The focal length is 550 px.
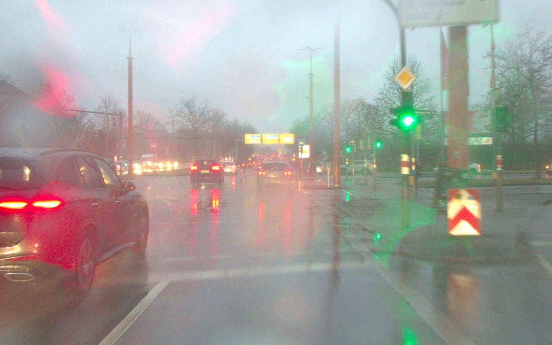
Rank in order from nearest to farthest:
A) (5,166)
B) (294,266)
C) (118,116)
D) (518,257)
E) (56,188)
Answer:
(5,166)
(56,188)
(294,266)
(518,257)
(118,116)

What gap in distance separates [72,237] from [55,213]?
0.79 meters

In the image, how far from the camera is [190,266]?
8276 millimetres

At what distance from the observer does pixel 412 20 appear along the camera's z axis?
36.5 ft

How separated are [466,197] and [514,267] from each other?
1323 millimetres

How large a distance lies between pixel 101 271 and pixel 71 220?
171cm

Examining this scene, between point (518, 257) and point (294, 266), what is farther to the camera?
point (518, 257)

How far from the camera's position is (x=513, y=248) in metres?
9.13

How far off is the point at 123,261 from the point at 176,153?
44905 mm

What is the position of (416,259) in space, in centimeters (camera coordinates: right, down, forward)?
(242, 143, 939)

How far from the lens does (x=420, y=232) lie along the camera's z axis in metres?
9.45

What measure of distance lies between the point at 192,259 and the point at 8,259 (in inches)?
163

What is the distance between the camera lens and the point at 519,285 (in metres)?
9.00

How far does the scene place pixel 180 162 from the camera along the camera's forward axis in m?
51.6

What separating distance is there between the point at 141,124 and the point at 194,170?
14.9m

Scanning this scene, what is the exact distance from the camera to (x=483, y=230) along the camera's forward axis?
30.5 feet

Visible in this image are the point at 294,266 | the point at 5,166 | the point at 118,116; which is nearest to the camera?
the point at 5,166

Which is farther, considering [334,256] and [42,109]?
[42,109]

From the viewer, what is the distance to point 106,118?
144 ft

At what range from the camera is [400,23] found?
11.2 m

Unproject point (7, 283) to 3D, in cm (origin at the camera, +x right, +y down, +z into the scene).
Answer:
(-228, 90, 475)

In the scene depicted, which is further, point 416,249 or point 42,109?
point 42,109

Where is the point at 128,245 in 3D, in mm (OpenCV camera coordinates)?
(-2156, 1015, 8107)
